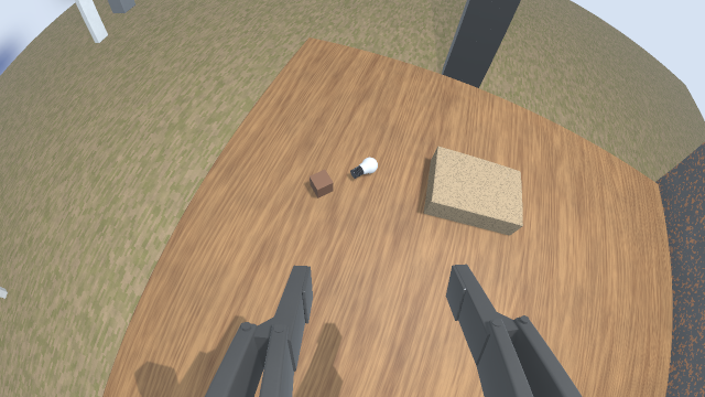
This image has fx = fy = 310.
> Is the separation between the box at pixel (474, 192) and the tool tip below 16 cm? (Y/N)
N
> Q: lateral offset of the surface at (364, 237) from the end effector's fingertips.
Left 0.3 cm
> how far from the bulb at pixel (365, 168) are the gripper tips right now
About 26.1 cm
